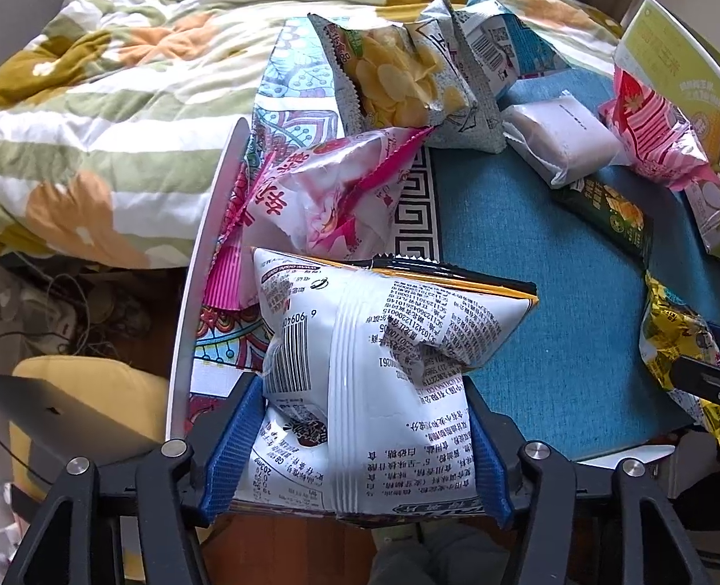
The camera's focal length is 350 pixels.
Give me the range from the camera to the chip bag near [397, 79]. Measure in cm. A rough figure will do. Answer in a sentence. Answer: The chip bag near [397, 79] sits about 16 centimetres away.
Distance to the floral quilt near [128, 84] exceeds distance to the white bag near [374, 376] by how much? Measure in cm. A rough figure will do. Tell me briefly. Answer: Approximately 40 centimetres.
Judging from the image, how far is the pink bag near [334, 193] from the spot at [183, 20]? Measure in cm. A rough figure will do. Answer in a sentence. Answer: The distance is about 88 centimetres.
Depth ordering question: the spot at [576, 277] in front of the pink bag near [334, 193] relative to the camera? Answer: no
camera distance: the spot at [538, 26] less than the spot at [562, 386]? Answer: no
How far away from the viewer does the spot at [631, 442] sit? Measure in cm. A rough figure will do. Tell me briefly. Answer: Roughly 16 centimetres.
